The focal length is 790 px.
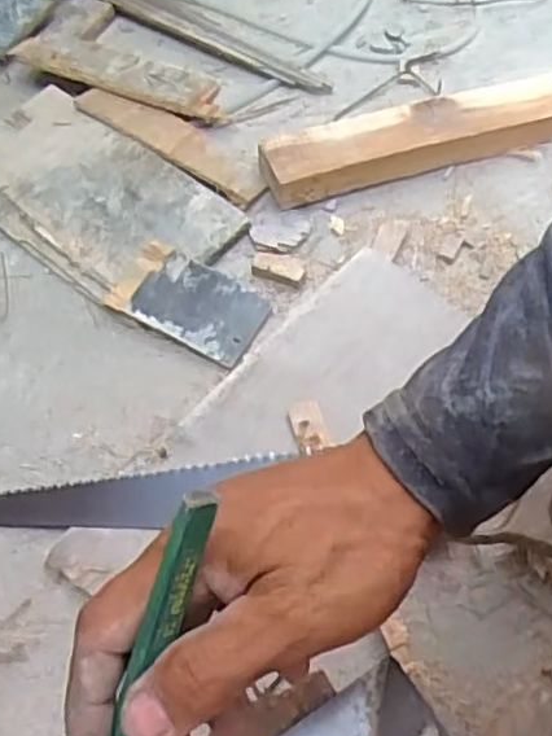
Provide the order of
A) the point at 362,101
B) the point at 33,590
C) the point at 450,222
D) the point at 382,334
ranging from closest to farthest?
the point at 33,590 → the point at 382,334 → the point at 450,222 → the point at 362,101

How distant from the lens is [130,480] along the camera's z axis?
59.6cm

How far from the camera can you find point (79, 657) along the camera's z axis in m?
0.278

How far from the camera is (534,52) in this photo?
0.854m

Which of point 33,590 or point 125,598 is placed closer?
point 125,598

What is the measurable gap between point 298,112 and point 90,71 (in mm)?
220

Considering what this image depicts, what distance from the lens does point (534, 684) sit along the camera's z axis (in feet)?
1.755

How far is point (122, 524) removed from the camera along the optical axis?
1.910ft

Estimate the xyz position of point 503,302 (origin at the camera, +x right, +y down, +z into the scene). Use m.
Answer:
(0.087, -0.025, 0.301)

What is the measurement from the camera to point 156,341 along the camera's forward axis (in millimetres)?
669

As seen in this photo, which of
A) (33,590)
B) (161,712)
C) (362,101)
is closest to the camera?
(161,712)

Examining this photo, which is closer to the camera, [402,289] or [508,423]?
[508,423]

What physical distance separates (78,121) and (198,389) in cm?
32.9

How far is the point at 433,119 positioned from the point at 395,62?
139 mm

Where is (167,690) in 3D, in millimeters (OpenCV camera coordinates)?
(-35, 104, 267)

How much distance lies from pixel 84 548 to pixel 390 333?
286mm

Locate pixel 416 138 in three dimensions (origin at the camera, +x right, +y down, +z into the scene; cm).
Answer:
(13.2, -21.6, 73.1)

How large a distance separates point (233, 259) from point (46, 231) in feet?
0.572

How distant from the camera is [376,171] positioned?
28.62 inches

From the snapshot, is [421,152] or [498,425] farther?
[421,152]

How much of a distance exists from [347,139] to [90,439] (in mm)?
357

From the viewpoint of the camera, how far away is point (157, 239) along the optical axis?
70.9 centimetres

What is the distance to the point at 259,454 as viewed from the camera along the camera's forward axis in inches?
23.32
